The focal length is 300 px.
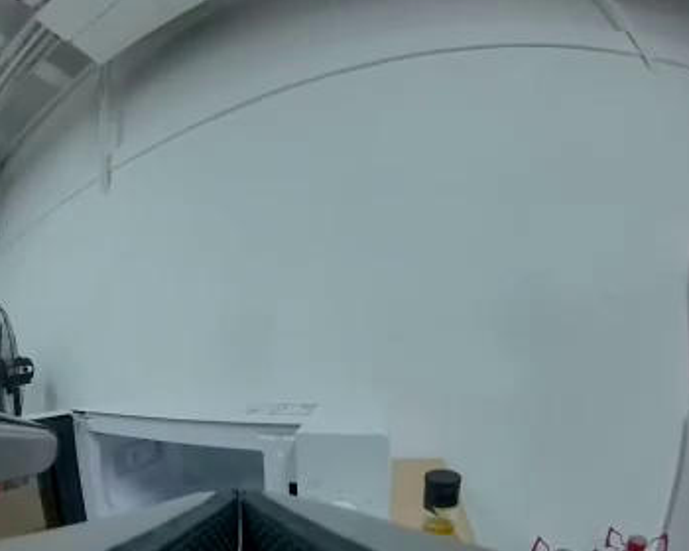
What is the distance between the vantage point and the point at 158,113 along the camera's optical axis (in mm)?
1268

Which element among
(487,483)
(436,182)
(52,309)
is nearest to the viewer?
(487,483)

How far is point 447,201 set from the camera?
3.145 ft

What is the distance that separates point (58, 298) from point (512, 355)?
6.787 ft

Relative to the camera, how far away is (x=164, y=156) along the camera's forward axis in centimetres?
120.1

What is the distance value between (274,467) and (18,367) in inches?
64.54

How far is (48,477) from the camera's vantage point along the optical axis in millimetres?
198

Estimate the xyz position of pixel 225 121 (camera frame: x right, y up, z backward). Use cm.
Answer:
(-46.4, 68.5, -118.0)

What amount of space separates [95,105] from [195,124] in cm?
107.5

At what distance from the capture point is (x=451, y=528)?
0.219 metres

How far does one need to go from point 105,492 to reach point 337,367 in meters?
0.699

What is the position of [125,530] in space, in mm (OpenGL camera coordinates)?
(-52, -65, -44)

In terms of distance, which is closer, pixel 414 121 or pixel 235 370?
pixel 235 370

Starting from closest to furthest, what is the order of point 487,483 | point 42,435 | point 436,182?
point 42,435 < point 487,483 < point 436,182

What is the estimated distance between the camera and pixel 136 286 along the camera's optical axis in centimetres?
106.6

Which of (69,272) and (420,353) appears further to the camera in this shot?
(69,272)

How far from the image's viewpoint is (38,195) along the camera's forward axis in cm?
138.1

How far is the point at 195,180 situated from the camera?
1.132 metres

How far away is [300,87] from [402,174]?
571 mm

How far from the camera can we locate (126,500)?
0.309m

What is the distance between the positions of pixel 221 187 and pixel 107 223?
2.246 feet

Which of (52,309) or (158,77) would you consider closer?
(52,309)

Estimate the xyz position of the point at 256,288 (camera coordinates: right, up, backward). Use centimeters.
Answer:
(-29.0, -3.8, -97.7)
